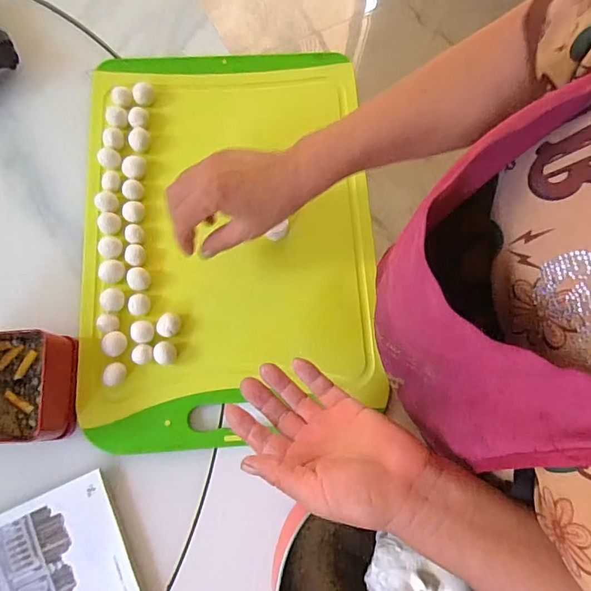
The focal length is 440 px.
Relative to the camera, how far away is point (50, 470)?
0.397 meters

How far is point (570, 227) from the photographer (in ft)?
0.573

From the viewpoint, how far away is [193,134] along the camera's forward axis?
484 mm

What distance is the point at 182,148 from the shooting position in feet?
1.574

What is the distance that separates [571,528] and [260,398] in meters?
0.209

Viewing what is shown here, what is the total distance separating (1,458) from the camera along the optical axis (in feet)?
1.320

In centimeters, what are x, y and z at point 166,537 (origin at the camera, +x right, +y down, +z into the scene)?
(-11.6, 21.8, 39.6)

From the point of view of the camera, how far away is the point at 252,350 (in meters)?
0.434

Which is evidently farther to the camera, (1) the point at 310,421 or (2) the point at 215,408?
(2) the point at 215,408

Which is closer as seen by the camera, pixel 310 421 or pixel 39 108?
pixel 310 421

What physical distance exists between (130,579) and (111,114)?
451 millimetres

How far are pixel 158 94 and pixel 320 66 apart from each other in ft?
0.609

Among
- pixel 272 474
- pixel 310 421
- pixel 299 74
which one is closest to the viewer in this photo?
pixel 272 474

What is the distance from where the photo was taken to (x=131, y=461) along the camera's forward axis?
1.337 ft

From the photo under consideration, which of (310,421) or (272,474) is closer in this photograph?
(272,474)

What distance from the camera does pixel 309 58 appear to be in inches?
19.89

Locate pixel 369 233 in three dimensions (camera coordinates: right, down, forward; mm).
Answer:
(75, -63, 447)

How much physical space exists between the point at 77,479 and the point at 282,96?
0.440m

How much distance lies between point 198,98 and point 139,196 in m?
0.136

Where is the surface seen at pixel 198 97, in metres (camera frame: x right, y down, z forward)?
(-0.109, -0.223, 0.496)

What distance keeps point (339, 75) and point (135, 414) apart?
41.7 cm

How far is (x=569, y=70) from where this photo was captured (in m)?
0.249

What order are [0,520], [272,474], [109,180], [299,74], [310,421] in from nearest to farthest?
[272,474], [310,421], [0,520], [109,180], [299,74]
